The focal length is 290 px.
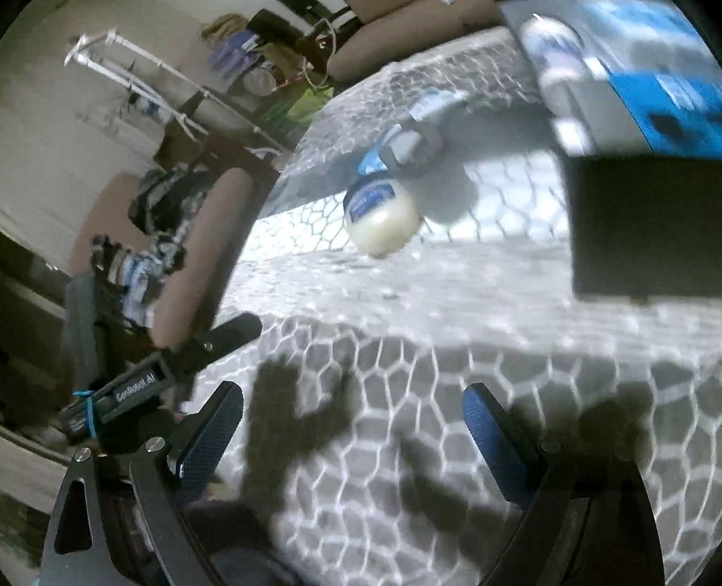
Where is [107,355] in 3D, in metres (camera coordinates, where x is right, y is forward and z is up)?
(-0.165, 0.134, -0.039)

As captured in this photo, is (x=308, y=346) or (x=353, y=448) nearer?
(x=353, y=448)

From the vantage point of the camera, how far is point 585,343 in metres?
0.134

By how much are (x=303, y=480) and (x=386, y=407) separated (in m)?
0.108

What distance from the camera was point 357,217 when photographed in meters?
0.257

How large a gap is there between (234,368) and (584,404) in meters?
0.390

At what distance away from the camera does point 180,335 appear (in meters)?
0.778

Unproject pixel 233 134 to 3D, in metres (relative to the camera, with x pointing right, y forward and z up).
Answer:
(-0.715, 1.366, 0.907)

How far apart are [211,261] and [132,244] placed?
0.514m

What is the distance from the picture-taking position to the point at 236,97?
1511 millimetres

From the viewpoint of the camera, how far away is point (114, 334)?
0.527 ft

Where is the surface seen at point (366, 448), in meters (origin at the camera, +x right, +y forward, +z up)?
(0.005, 0.197, -0.117)

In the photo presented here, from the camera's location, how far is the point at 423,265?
238 mm

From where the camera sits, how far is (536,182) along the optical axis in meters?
0.196

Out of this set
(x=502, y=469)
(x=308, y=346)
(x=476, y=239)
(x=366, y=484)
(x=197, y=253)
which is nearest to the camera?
(x=502, y=469)

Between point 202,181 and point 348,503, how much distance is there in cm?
117.1

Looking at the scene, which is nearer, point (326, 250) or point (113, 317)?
point (113, 317)

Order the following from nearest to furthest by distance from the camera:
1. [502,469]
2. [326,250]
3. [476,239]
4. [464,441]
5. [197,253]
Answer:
[502,469]
[464,441]
[476,239]
[326,250]
[197,253]

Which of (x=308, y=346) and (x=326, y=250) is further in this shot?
(x=326, y=250)

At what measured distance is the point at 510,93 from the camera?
251 mm

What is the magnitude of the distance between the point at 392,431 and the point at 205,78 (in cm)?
212.8

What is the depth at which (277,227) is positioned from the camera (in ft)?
1.485

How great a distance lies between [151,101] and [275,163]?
29.04 inches
